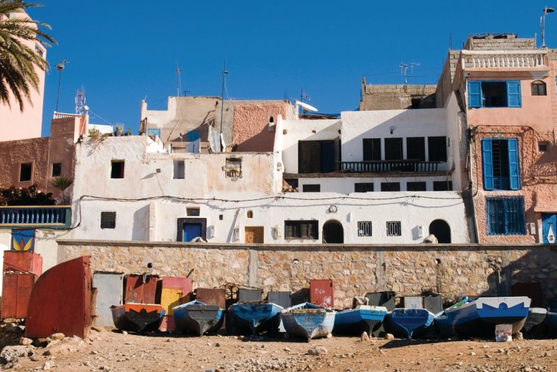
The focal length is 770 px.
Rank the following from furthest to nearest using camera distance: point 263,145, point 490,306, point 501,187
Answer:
point 263,145 > point 501,187 > point 490,306

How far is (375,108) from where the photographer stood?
141 feet

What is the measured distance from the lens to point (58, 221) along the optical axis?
33.8 meters

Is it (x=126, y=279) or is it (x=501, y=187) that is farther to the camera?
(x=501, y=187)

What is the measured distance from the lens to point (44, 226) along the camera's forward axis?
109 feet

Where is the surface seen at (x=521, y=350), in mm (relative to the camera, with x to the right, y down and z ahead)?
(6186, 4192, 19515)

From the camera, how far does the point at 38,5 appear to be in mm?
29113

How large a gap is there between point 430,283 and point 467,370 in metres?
11.1

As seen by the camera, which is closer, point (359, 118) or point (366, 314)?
point (366, 314)

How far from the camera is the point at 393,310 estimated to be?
2389 centimetres

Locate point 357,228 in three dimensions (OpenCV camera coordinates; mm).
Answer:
(3447, 1829, 33462)

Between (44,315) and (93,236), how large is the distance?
1170 centimetres

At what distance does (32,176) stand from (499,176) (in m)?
21.4

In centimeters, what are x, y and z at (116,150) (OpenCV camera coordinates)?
(-736, -159, 3518)

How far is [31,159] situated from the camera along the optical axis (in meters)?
36.6

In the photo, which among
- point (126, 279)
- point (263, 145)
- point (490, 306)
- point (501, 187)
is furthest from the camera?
point (263, 145)

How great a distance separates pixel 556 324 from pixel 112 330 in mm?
13965

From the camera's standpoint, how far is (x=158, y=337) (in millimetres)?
24098

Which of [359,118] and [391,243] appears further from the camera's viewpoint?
[359,118]

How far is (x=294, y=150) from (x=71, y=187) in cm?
1107

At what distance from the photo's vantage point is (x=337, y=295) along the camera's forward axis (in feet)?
92.9

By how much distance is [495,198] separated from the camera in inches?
1309

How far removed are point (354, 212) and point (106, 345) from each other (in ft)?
48.6
